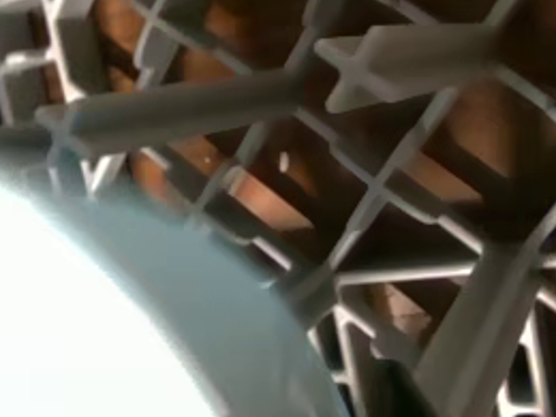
Query: In terms of depth, which comes first from the camera: pixel (413, 69) or pixel (456, 356)? Use a full sentence.
Result: Comparing pixel (413, 69) with pixel (456, 356), the nearer to the camera is pixel (413, 69).
Query: dist pixel (490, 84) to pixel (475, 18)? Use a full sentence.
Result: The vector from pixel (490, 84) to pixel (475, 18) has a length of 1.6 centimeters.
Query: I'm trying to figure out if pixel (176, 9) or pixel (475, 18) is closer to the camera. Which? Use a full sentence.
Result: Comparing pixel (176, 9) with pixel (475, 18), the nearer to the camera is pixel (475, 18).
Query: Check whether the distance from the camera to pixel (311, 9) is below 30 centimeters. True or false?
Result: True.
Query: please estimate depth for pixel (394, 287)
Use a full sentence.
Result: Pixel (394, 287) appears at a camera distance of 18.5 centimeters.
